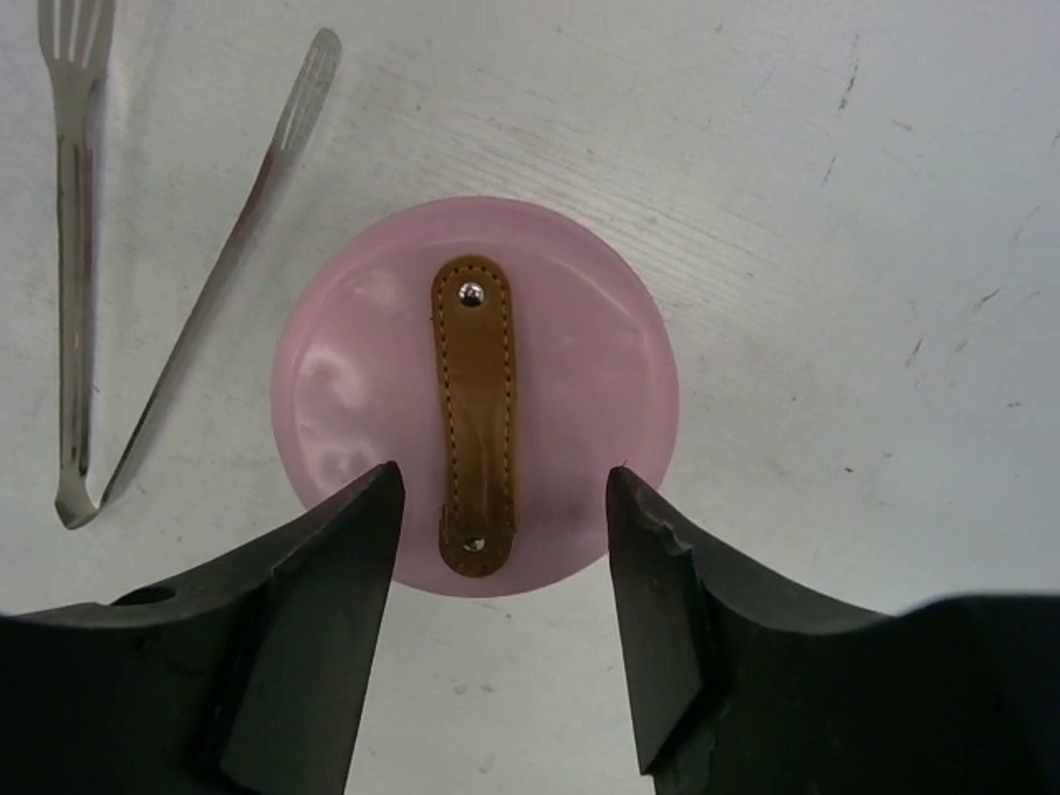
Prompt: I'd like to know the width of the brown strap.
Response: approx. 18 millimeters

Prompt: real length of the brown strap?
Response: approx. 85 millimeters

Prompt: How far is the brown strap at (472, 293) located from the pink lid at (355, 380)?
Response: approx. 41 millimeters

